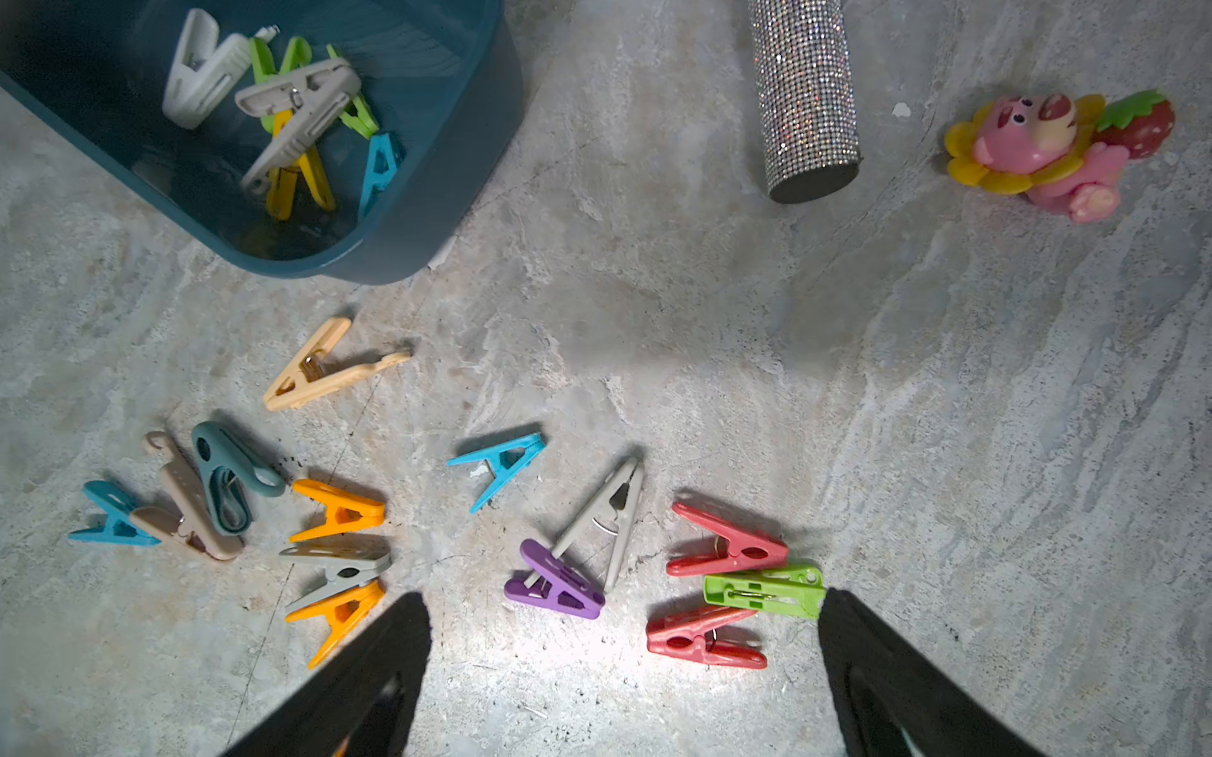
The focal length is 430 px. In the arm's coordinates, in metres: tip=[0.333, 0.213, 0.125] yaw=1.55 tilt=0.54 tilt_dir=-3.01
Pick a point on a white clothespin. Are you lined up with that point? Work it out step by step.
White clothespin: pixel (208, 69)
Spot straight below the gripper: (633, 507)
Error right in the image ~ -0.228 m
Error up in the image ~ 0.210 m
Image right, in the arm's axes = (cos(yaw), sin(yaw)) = (cos(1.55), sin(1.55)) = (0.021, 1.000)
Image up, in the arm's axes = (-sin(yaw), cos(yaw)) = (-1.000, 0.021)
Move = error right * image right + error up * image up = -0.228 * (0.021, 1.000) + 0.210 * (-1.000, 0.021) = (-0.215, -0.224) m
New position = tip + move = (0.333, 0.213) + (-0.215, -0.224) = (0.118, -0.011) m
Distance to move = sqrt((-0.215)**2 + (-0.224)**2) = 0.310 m
Lined up (within 0.02 m)? 0.310 >= 0.02, so no
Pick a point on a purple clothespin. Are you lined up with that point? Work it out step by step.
Purple clothespin: pixel (562, 592)
Spot straight below the gripper: (633, 507)
Error right in the image ~ -0.036 m
Error up in the image ~ -0.042 m
Image right, in the arm's axes = (cos(yaw), sin(yaw)) = (cos(1.55), sin(1.55)) = (0.021, 1.000)
Image up, in the arm's axes = (-sin(yaw), cos(yaw)) = (-1.000, 0.021)
Move = error right * image right + error up * image up = -0.036 * (0.021, 1.000) + (-0.042) * (-1.000, 0.021) = (0.041, -0.037) m
New position = tip + move = (0.333, 0.213) + (0.041, -0.037) = (0.374, 0.176) m
Distance to move = sqrt(0.041**2 + (-0.037)**2) = 0.055 m
Lined up (within 0.02 m)? 0.055 >= 0.02, so no
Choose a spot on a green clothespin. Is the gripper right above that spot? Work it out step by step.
Green clothespin: pixel (780, 590)
Spot straight below the gripper: (633, 507)
Error right in the image ~ 0.065 m
Error up in the image ~ -0.031 m
Image right, in the arm's axes = (cos(yaw), sin(yaw)) = (cos(1.55), sin(1.55)) = (0.021, 1.000)
Image up, in the arm's axes = (-sin(yaw), cos(yaw)) = (-1.000, 0.021)
Move = error right * image right + error up * image up = 0.065 * (0.021, 1.000) + (-0.031) * (-1.000, 0.021) = (0.032, 0.064) m
New position = tip + move = (0.333, 0.213) + (0.032, 0.064) = (0.365, 0.277) m
Distance to move = sqrt(0.032**2 + 0.064**2) = 0.072 m
Lined up (within 0.02 m)? 0.072 >= 0.02, so no
